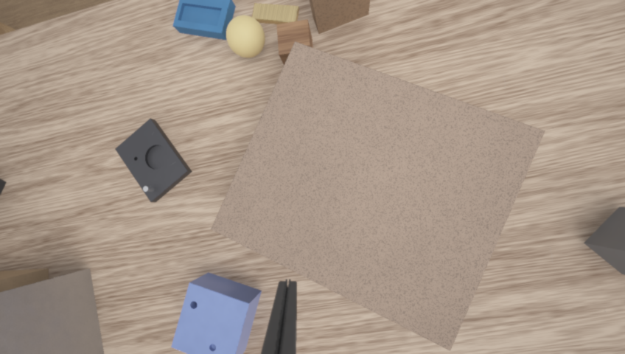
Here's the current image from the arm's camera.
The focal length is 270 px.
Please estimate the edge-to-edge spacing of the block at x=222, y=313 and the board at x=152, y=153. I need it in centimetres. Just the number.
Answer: 10.7
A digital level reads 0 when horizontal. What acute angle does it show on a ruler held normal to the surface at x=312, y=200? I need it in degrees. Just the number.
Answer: 90
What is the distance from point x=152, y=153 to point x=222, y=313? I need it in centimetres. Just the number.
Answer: 20.5
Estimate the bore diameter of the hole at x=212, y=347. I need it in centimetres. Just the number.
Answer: 0.7
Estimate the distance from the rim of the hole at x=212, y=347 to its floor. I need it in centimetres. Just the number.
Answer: 0.4
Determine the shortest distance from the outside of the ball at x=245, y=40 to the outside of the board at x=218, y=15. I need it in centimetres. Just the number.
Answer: 1.5
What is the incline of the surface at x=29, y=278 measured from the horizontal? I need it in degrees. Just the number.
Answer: 90
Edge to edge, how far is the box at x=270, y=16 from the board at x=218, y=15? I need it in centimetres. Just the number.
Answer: 2.6
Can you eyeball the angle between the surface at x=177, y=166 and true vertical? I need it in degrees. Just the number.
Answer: 90
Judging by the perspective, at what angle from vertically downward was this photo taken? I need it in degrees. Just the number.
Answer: 9
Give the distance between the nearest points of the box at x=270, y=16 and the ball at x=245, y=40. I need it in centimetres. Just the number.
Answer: 1.3
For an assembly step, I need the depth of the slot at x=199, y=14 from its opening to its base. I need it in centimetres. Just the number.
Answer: 0.5
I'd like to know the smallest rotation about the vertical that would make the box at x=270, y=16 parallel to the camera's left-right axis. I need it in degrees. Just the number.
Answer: 10
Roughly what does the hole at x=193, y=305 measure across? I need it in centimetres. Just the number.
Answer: 0.8
